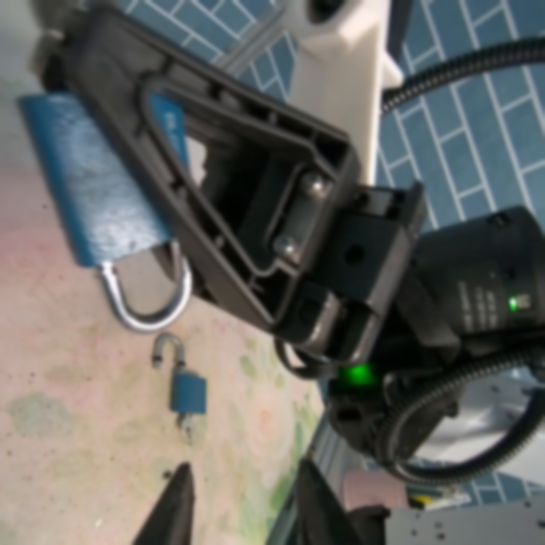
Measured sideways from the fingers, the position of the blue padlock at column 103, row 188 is 1.2 in to the left.
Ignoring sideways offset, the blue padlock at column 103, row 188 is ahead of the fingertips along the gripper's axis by 0.4 in.
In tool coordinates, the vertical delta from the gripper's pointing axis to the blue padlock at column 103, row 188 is 3.0 in up.
